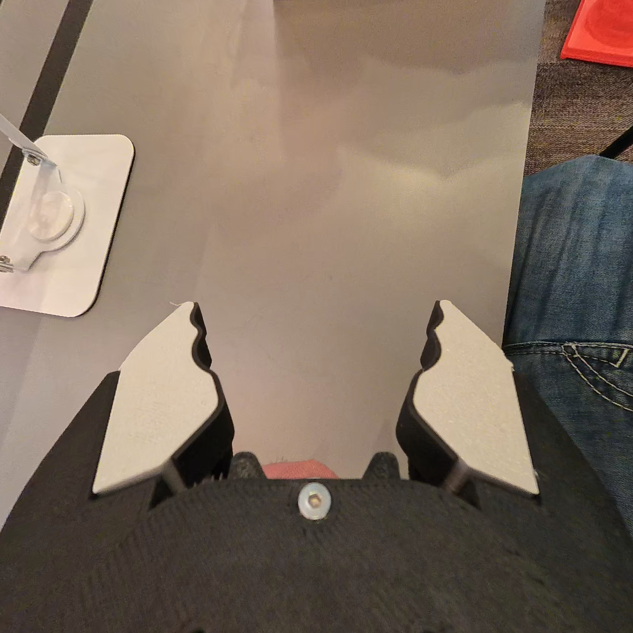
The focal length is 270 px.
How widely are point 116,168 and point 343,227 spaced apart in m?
0.285

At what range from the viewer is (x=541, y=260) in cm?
25.6

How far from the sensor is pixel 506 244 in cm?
22.5

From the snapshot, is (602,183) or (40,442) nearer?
(602,183)

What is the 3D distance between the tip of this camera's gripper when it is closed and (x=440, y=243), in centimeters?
15.4

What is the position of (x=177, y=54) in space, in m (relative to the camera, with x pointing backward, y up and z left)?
(-0.331, 0.326, 0.174)

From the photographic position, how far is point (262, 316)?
0.842ft

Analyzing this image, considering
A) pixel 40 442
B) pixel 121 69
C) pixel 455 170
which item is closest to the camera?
pixel 455 170

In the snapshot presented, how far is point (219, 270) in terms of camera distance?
10.76 inches

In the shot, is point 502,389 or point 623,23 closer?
point 502,389

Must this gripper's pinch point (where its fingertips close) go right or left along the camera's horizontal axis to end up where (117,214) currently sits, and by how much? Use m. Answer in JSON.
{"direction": "left", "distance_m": 0.230}

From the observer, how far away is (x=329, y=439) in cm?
22.8

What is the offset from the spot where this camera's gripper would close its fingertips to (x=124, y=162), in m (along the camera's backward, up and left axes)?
(-0.173, 0.172, 0.228)

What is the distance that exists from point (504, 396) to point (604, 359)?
20.9 cm

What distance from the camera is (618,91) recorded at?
0.895 metres

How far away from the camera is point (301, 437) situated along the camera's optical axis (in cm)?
23.2

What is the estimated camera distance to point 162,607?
0.124ft

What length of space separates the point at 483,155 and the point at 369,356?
20.9 centimetres

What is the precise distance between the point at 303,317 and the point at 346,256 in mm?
70

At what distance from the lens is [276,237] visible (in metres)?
0.267

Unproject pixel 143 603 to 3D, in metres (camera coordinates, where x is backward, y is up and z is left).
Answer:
(-0.038, -0.041, 0.025)

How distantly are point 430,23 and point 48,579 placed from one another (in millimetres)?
440

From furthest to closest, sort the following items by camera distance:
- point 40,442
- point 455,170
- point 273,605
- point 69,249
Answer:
point 69,249 > point 40,442 > point 455,170 > point 273,605

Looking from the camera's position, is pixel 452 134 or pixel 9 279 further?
pixel 9 279

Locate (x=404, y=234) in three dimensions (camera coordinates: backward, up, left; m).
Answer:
(-0.243, 0.075, -0.080)

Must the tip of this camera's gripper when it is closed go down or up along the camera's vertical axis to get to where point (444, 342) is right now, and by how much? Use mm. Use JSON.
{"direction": "down", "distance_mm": 19}

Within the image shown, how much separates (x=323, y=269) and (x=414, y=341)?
0.343 ft
